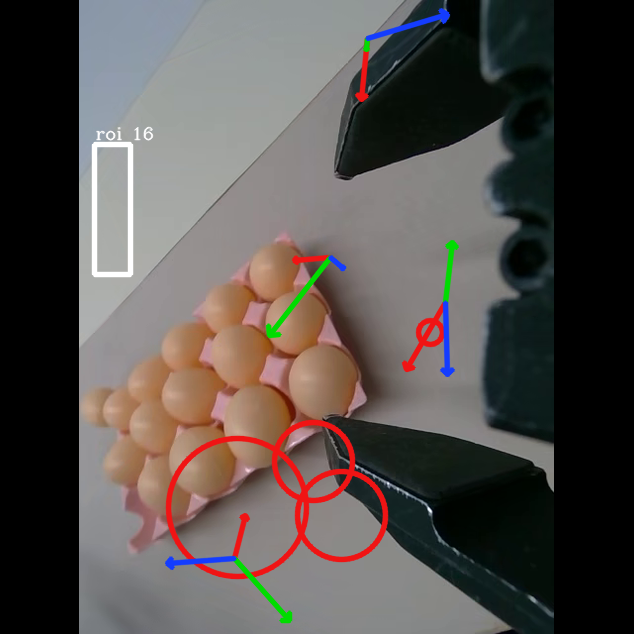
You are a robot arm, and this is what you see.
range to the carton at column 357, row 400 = 20.9 cm
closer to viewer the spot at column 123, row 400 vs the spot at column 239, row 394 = the spot at column 239, row 394
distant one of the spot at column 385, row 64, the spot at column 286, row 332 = the spot at column 286, row 332
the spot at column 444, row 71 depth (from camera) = 6.4 cm
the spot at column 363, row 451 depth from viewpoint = 7.4 cm
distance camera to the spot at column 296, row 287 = 25.7 cm
